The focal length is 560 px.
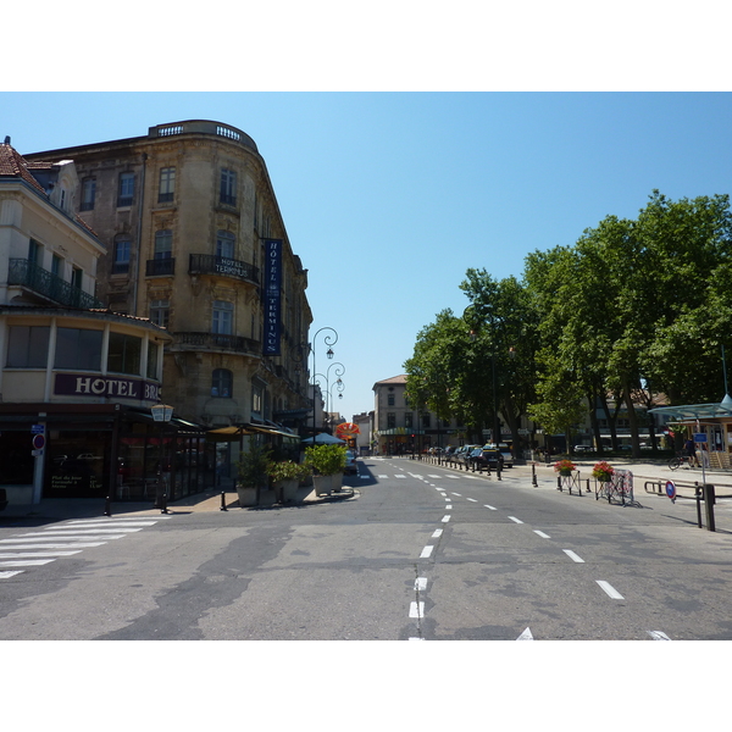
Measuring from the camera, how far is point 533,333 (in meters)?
52.3

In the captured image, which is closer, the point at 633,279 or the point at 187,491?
the point at 187,491

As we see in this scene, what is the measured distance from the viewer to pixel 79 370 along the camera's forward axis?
20.8 metres

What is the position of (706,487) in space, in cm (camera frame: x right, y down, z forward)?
(828, 295, 1348)

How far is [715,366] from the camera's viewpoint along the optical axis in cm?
3778

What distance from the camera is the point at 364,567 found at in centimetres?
902

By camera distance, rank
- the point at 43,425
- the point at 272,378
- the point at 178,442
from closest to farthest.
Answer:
the point at 43,425
the point at 178,442
the point at 272,378

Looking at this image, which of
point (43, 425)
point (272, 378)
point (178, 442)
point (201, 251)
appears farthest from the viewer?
point (272, 378)

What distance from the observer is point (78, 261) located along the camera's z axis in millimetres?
25953

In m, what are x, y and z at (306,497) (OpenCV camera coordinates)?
(-2.32, 5.15, 21.80)

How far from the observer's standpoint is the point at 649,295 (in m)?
40.7

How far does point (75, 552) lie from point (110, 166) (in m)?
29.6

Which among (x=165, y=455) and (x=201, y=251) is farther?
(x=201, y=251)

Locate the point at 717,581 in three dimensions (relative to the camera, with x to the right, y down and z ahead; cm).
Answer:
(516, 316, 814)

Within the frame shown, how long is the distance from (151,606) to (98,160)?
113 feet

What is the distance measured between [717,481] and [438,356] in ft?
109

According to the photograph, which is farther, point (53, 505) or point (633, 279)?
point (633, 279)

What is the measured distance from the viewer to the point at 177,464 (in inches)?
858

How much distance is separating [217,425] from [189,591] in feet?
78.3

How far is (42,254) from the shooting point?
75.0ft

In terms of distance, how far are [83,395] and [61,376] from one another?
1.04 metres

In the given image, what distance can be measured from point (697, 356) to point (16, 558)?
38.1 m

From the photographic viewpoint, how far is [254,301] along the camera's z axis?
34.3 meters
